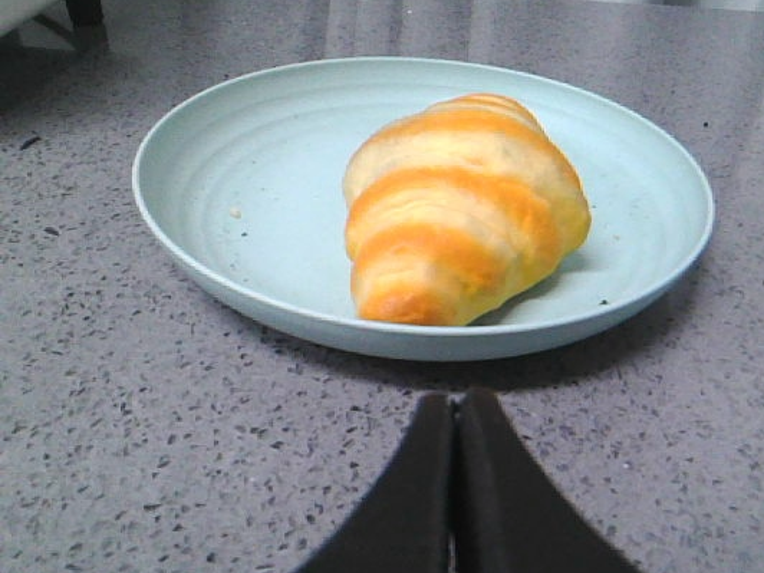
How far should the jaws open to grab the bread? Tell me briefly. From the image, the width of the bread is estimated at 78 millimetres.
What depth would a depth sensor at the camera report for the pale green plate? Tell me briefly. Looking through the camera, the pale green plate is about 263 millimetres away.
